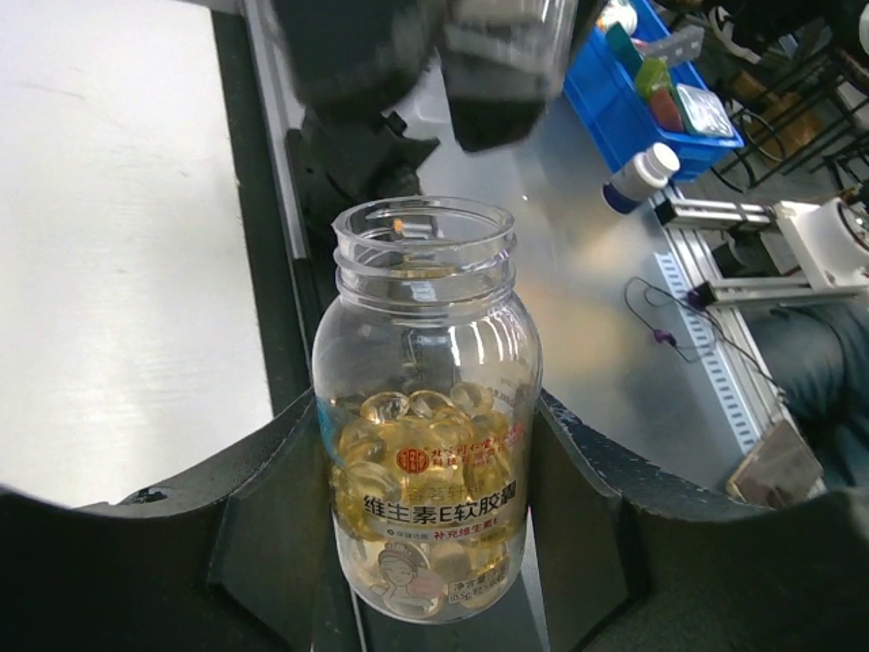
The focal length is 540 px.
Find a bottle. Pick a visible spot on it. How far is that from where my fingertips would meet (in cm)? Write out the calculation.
Where the fingertips would meet: pixel (431, 395), depth: about 14.9 cm
Bottle: pixel (646, 173), depth: about 62.2 cm
Ahead = object depth - fingertip depth = 62.2 - 14.9 = 47.3 cm
Right of the fingertips: about 24.7 cm
Down from the fingertips: about -20.6 cm
Straight-line distance = sqrt(ahead^2 + right^2 + down^2) = sqrt(47.3^2 + 24.7^2 + (-20.6)^2) = 57.2 cm
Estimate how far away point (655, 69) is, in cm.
61.8
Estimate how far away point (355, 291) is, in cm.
10.3
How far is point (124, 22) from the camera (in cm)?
46.4
